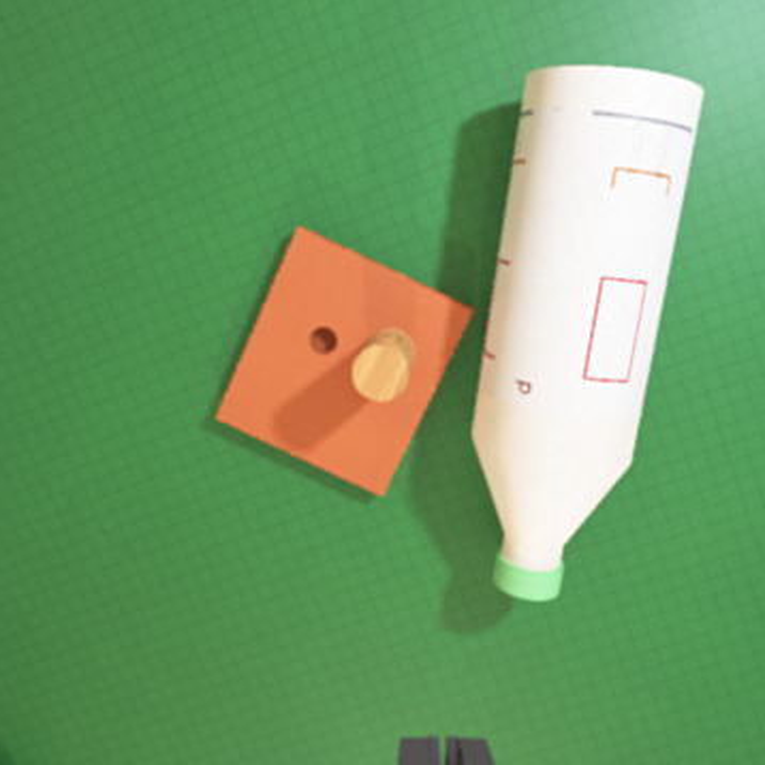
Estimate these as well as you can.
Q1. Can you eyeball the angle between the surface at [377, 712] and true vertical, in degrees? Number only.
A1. 90

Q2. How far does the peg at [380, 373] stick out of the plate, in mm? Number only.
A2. 54

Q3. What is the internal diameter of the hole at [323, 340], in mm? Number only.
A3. 13

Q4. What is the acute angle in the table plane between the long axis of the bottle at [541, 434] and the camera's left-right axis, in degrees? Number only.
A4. 83

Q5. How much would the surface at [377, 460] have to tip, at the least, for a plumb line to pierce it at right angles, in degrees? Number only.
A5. 0

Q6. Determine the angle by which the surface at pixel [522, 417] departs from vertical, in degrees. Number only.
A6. 59

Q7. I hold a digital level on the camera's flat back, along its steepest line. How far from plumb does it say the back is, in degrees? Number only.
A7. 78

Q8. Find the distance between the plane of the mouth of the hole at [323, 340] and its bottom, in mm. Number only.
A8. 10

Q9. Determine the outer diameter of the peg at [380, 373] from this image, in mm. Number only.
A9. 23

